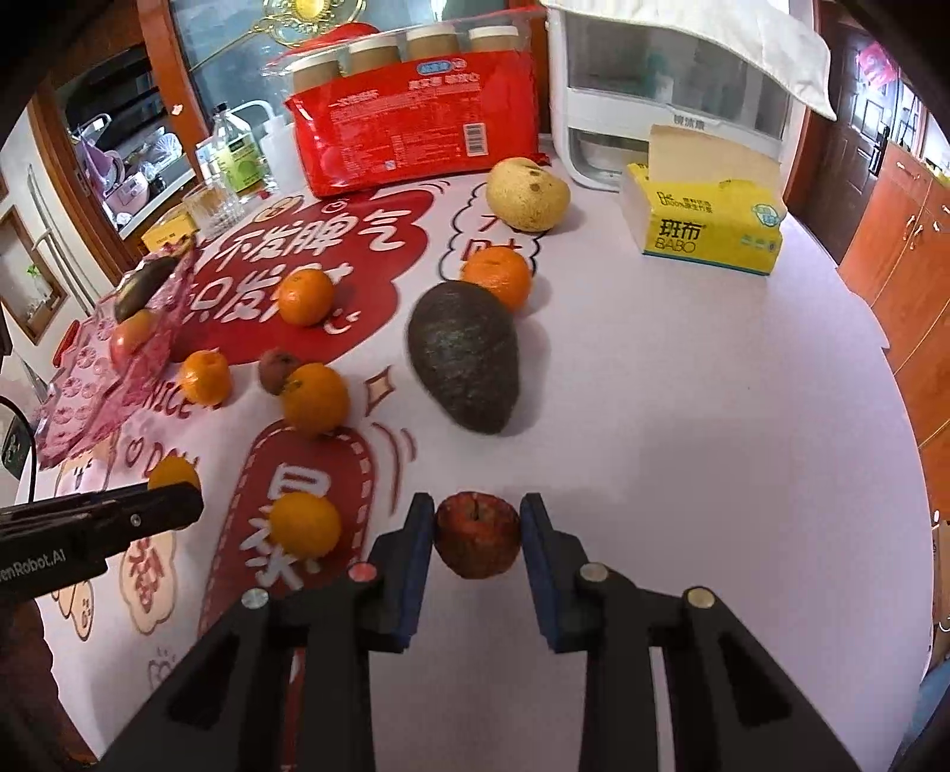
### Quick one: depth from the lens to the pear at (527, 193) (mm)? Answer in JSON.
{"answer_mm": 234}

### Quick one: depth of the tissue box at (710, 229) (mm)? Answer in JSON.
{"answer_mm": 214}

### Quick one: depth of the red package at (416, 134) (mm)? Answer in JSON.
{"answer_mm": 312}

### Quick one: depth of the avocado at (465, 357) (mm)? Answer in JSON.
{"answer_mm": 157}

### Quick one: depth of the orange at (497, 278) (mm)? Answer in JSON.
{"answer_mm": 199}

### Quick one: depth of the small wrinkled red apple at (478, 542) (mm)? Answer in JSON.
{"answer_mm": 110}

